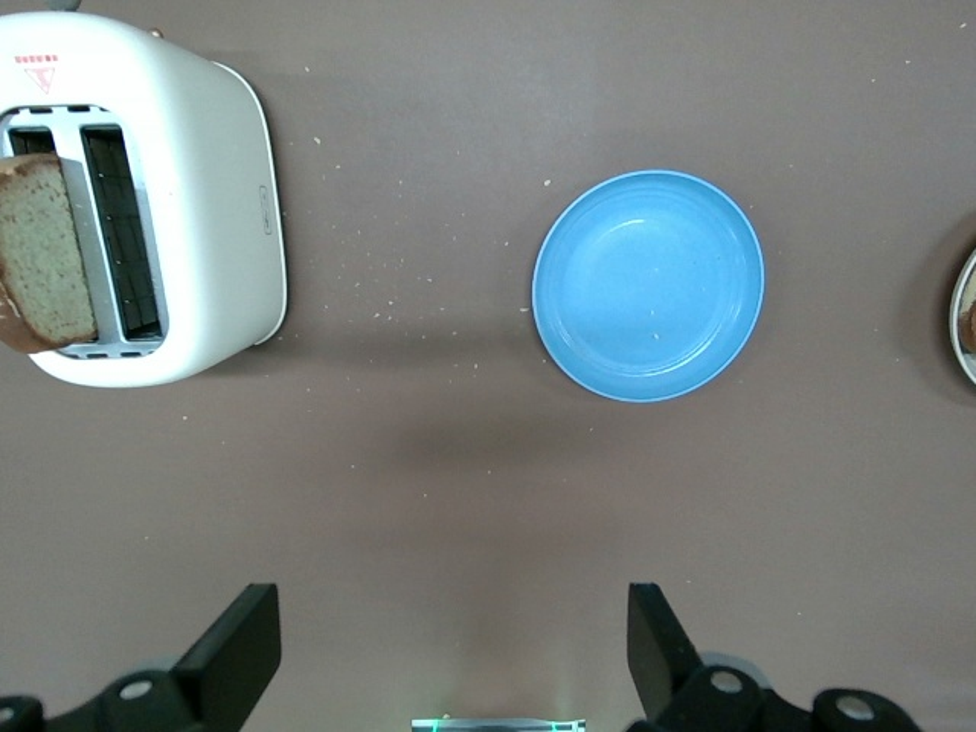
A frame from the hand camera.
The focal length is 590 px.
Is the 20 inches finger gap wide enough to fit the blue plate at 648,278? Write 1 for yes and 0 for no.
1
From the viewpoint of the camera, is the blue plate at 648,278 to the right or left of the toaster?
right
camera-relative depth of the blue plate at 648,278 versus the toaster: farther or closer?
farther
Ignoring left and right, is the blue plate at 648,278 up or down from the toaster in the picture?
down
